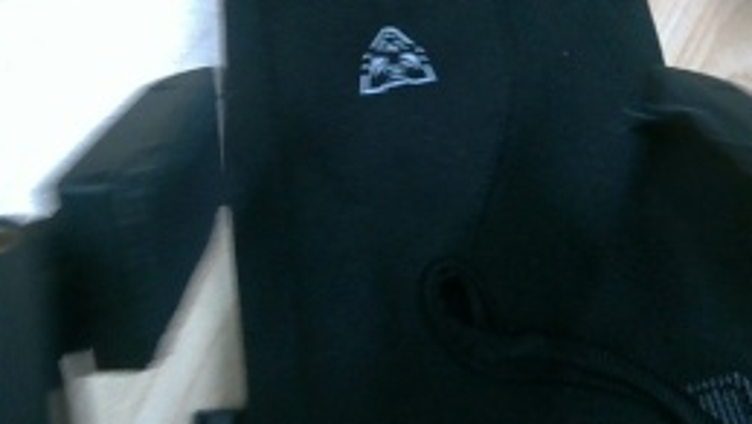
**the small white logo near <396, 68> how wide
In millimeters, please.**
13 mm

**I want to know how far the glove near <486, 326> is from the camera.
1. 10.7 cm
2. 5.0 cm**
1. 10.7 cm

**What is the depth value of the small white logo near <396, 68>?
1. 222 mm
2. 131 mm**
2. 131 mm

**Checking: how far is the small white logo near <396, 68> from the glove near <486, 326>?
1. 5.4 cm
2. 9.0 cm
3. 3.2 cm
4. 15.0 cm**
1. 5.4 cm

